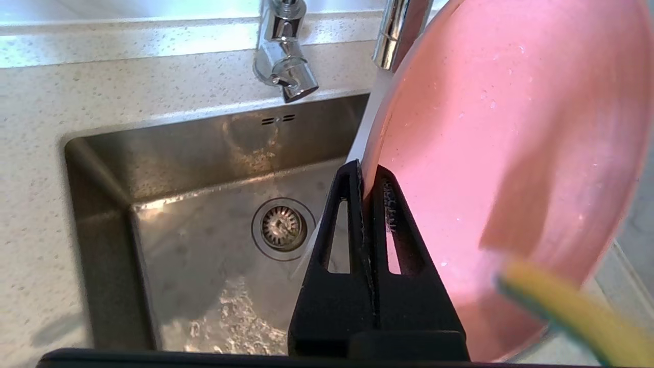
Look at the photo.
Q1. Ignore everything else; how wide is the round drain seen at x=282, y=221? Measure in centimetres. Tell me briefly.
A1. About 10.6 cm.

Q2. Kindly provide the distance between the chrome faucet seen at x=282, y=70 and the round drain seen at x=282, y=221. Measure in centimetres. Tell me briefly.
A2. Looks like 30.6 cm.

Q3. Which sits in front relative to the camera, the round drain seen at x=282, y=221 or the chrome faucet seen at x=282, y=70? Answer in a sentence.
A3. It's the chrome faucet.

